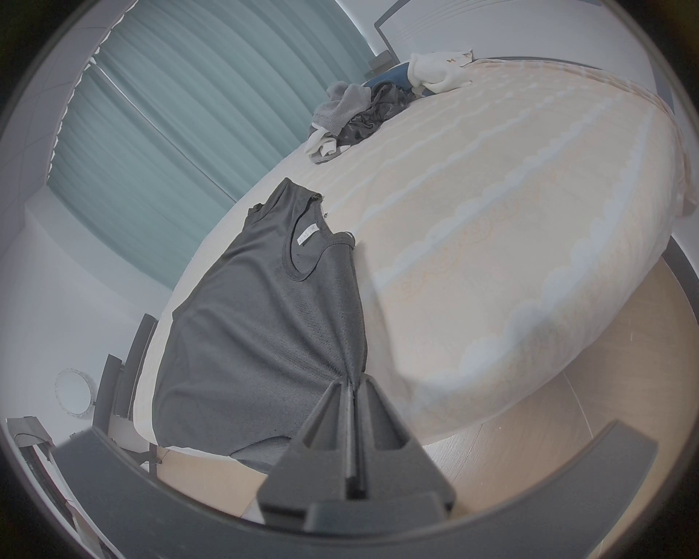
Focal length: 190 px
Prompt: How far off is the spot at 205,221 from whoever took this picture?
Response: 159.3 cm

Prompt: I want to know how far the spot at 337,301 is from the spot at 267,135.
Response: 174.7 cm

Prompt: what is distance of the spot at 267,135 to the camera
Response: 123.3 cm

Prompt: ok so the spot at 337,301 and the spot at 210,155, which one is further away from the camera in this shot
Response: The spot at 210,155

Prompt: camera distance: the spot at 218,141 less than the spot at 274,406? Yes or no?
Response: No

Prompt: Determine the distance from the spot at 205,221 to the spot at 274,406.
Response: 215.1 cm

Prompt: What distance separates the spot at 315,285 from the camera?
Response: 15.7 cm

